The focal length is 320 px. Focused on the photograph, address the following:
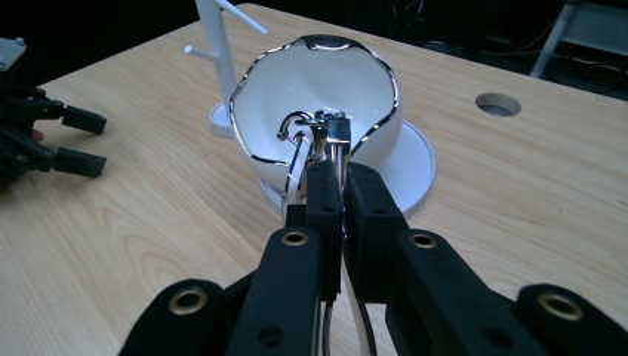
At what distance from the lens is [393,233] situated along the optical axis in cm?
8.0

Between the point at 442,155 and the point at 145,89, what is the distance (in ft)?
1.303

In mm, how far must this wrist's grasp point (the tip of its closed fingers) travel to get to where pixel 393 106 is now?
140

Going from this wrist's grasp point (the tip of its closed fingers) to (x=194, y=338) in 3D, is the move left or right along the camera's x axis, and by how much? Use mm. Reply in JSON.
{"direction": "left", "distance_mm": 28}

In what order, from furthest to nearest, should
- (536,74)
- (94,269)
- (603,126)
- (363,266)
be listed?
(536,74) > (603,126) > (94,269) > (363,266)

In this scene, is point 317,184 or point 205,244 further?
point 205,244

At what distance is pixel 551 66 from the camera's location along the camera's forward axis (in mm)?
1713

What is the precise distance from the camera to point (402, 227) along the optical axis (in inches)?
3.15

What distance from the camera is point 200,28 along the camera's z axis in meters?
0.583

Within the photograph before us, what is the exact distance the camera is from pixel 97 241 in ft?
0.900

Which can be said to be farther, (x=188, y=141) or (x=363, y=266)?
(x=188, y=141)

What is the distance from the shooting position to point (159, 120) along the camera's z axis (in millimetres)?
393

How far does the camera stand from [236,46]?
0.524 metres

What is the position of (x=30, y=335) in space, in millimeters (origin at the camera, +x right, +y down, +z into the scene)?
(-196, 109, 223)

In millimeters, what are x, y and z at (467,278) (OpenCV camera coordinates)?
(29, 19, 61)

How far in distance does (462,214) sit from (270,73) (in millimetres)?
205

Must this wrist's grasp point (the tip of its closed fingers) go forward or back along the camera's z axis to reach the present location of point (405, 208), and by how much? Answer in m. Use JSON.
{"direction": "forward", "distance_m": 0.148}

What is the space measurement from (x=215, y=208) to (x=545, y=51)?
1.633 m

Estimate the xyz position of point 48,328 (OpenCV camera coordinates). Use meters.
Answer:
(-0.186, 0.105, 0.225)

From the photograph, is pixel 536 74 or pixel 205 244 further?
pixel 536 74

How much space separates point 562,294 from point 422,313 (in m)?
0.025

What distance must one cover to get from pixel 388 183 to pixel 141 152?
268 mm

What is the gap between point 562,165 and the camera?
12.00 inches

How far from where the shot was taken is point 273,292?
0.191 feet

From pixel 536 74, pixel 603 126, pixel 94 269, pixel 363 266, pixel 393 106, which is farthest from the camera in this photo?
pixel 536 74

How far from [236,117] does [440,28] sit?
1.920m

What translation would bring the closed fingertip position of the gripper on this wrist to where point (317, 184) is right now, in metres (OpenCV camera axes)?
(-0.008, -0.007, -0.017)
